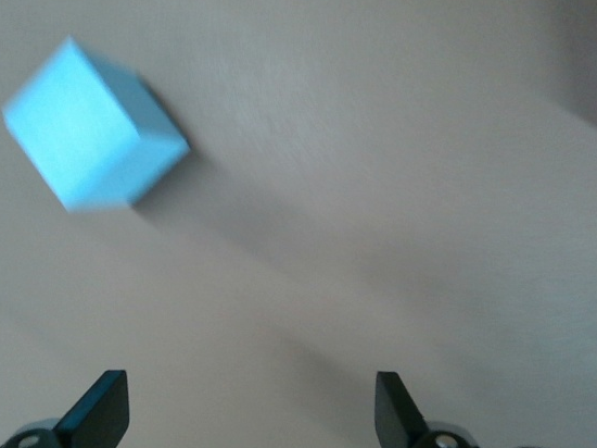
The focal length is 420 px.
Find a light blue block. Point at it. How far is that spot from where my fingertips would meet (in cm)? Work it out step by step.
Where the fingertips would meet: pixel (251, 395), depth ≈ 16.4 cm
Light blue block: pixel (85, 120), depth ≈ 21.5 cm
Ahead = object depth - fingertip depth = 21.5 - 16.4 = 5.1 cm
Right of the fingertips ≈ -8.9 cm
Down from the fingertips ≈ -12.2 cm
Total distance = √(ahead² + right² + down²) = √(5.1² + (-8.9)² + (-12.2)²) = 15.9 cm
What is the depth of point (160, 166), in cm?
26.0
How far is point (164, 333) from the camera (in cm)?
28.5
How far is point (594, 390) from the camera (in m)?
0.230
